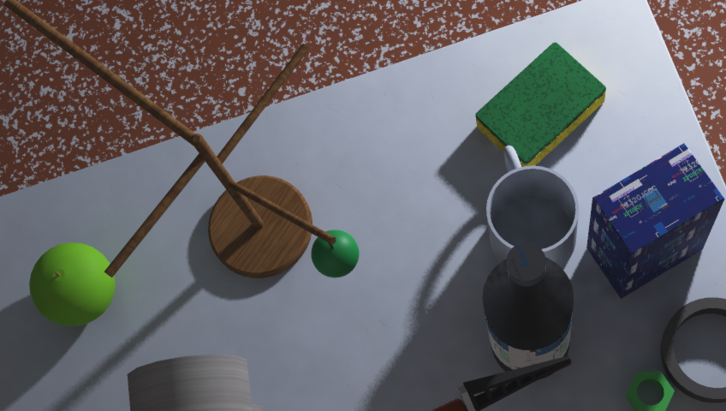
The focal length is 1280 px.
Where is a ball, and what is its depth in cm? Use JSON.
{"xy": [336, 256], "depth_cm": 112.0}
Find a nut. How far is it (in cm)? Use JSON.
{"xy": [650, 378], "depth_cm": 120.6}
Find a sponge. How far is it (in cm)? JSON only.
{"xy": [541, 105], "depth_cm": 128.7}
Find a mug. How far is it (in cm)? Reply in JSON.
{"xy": [532, 211], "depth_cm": 128.7}
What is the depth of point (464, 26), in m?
2.352
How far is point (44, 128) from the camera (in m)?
2.404
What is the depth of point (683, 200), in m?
1.105
